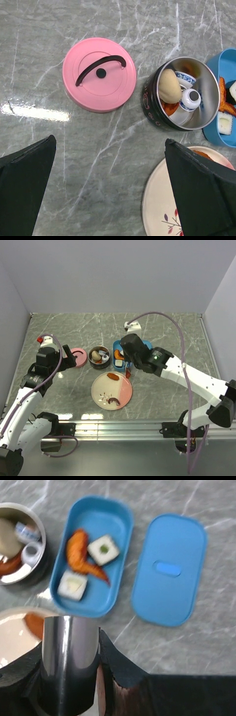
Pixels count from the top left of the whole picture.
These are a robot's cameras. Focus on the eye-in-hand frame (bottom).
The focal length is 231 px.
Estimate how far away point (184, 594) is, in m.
0.376
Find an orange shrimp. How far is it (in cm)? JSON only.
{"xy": [81, 555], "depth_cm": 36.8}
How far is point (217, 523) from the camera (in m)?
0.396
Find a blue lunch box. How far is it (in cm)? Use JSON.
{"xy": [117, 520], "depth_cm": 39.1}
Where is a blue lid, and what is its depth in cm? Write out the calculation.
Position in the image: (168, 569)
Edges: (157, 623), (181, 516)
Apparent size = sqrt((181 - 157)^2 + (623 - 516)^2) = 110 px
Physical size ≈ 18.7 cm
Distance from the camera = focal length * physical size / apparent size = 231 * 18.7 / 110 = 39.3 cm
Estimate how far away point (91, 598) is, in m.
0.379
